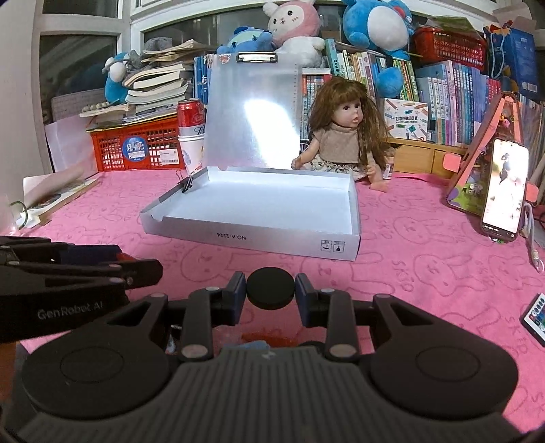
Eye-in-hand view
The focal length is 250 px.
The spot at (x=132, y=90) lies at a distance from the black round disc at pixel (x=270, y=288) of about 70.3 cm.
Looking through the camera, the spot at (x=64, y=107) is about 53.5 cm away.
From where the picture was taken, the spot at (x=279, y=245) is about 29.5 cm away.
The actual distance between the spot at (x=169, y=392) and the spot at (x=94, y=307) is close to 7.0 cm.
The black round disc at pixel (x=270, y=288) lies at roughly 12.7 cm from the camera.
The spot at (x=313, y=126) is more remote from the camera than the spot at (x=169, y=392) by 47.8 cm.
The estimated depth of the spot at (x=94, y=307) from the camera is 8.4 cm.
